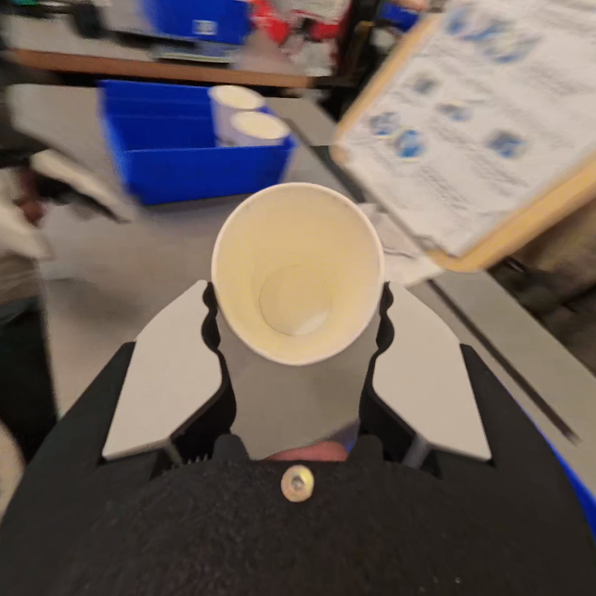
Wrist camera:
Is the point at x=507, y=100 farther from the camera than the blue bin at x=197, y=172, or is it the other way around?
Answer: The blue bin at x=197, y=172, it's more distant.
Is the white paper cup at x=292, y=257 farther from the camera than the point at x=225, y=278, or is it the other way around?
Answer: The white paper cup at x=292, y=257, it's more distant.
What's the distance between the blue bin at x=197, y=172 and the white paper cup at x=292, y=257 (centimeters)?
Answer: Looks like 37.1 cm.
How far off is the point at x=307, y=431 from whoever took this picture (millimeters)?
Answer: Somewhere near 321 mm.
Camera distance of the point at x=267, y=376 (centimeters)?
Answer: Depth: 34.7 cm.
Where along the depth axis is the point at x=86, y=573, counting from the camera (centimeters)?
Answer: Estimated at 3.9 cm.
